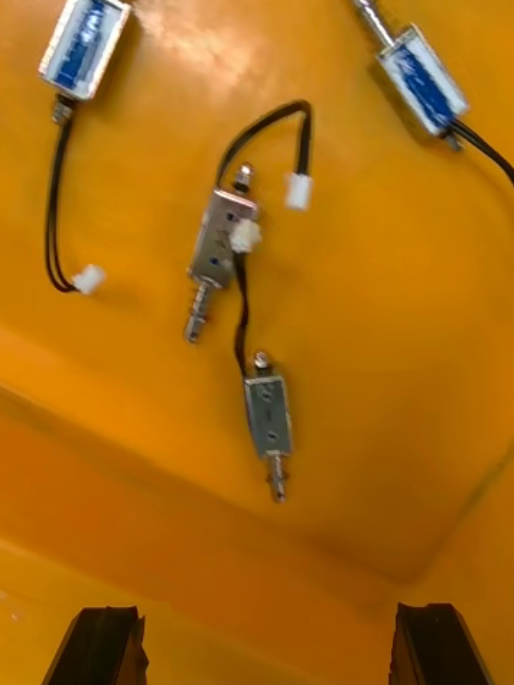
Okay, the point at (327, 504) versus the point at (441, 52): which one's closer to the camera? point at (441, 52)
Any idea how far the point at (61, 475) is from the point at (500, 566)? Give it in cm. 15.6
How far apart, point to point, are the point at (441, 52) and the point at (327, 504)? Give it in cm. 16.5
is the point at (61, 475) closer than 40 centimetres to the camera yep
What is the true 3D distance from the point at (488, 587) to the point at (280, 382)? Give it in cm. 10.4
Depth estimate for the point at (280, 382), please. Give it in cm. 19.5
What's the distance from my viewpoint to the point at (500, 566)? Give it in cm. 19.6
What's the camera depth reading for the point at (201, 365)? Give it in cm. 20.8
